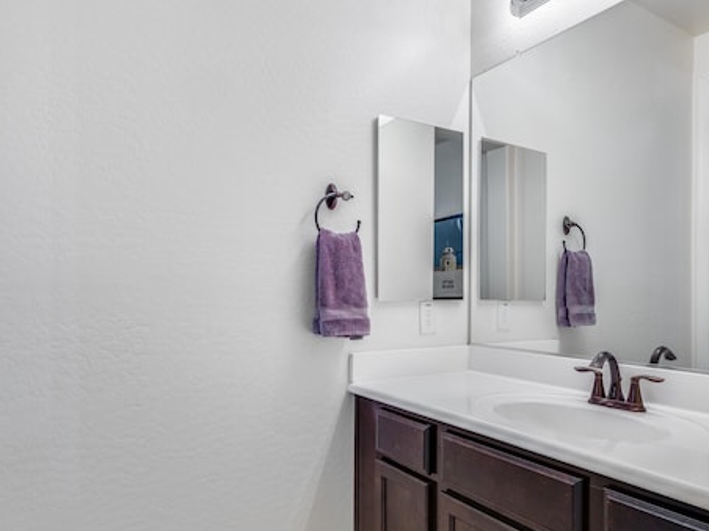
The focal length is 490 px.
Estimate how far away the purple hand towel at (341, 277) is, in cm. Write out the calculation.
Endpoints: (344, 232), (341, 338)
Real size ≈ 34.3 cm
Size in the image = √((344 - 341)² + (338 - 232)²) = 106 px
Distance from the camera = focal length · real size / size in the image = 490 · 34.3 / 106 = 158.6 cm
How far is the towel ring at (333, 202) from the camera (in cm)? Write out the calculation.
Endpoints: (328, 183), (359, 231)
Real size ≈ 18.9 cm
Size in the image = √((359 - 328)² + (231 - 183)²) = 57 px
Distance from the camera = focal length · real size / size in the image = 490 · 18.9 / 57 = 162.5 cm
